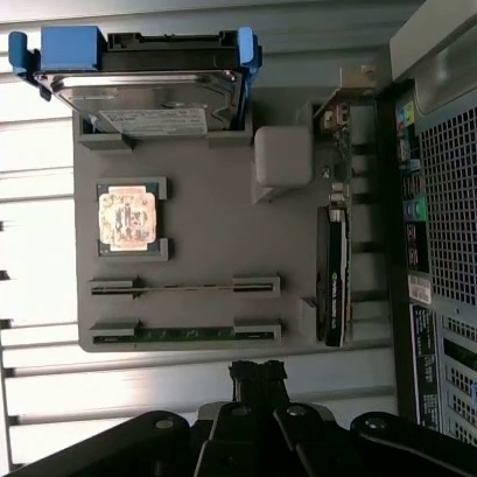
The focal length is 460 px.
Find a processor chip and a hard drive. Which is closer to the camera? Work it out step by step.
Processor chip: at (127, 212), depth ≈ 34.9 cm
Hard drive: at (140, 88), depth ≈ 22.6 cm
Compare the depths: 22.6 < 34.9
Closer: hard drive
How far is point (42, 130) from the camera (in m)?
0.369
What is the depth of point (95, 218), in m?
0.362
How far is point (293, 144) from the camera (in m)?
0.227
